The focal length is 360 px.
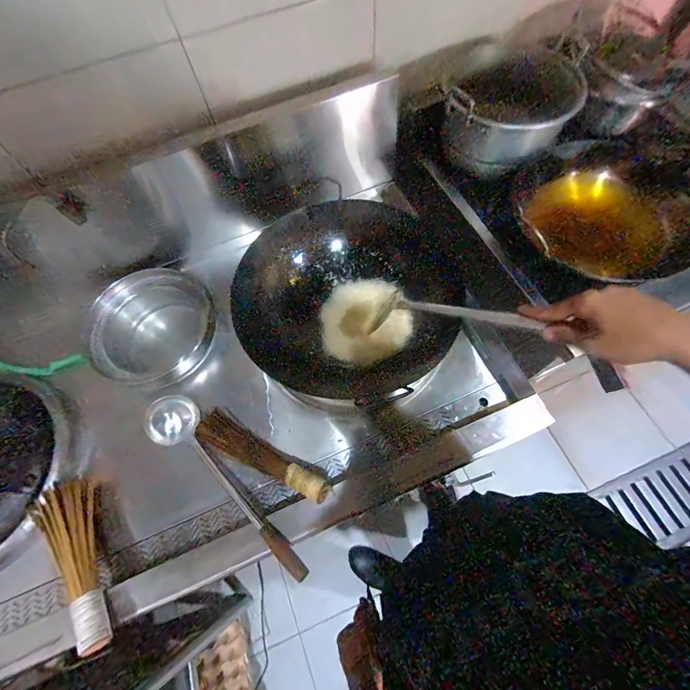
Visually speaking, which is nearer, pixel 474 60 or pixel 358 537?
pixel 474 60

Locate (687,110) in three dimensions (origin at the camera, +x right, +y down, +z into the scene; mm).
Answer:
(931, -639, 968)

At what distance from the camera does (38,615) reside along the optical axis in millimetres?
717

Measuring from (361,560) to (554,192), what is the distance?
4.458ft

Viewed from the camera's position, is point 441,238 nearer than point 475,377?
No

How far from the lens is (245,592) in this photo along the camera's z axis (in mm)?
1340

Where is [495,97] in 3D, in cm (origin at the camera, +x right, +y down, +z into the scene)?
(40.4, -66.3, 95.4)

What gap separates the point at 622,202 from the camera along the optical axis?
31.33 inches

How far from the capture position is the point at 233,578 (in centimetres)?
136.2

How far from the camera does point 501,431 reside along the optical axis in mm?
758

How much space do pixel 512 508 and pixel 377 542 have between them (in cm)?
91.2

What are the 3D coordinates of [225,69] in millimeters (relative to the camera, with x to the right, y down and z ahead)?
(-285, -659, 852)

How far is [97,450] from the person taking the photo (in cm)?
83.8

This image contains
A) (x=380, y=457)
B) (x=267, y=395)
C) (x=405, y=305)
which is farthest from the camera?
(x=267, y=395)

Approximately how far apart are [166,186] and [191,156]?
11.9 centimetres

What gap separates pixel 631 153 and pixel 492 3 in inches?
21.26

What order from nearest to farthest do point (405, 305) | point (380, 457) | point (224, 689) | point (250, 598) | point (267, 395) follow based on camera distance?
point (405, 305) → point (380, 457) → point (267, 395) → point (224, 689) → point (250, 598)

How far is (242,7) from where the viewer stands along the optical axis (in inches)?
30.72

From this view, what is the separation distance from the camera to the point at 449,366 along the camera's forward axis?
841 mm

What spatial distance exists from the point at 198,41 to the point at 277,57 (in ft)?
0.578

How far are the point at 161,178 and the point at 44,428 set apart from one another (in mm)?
741

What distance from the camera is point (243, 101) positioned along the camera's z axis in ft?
2.975

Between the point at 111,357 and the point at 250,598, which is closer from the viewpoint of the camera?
the point at 111,357
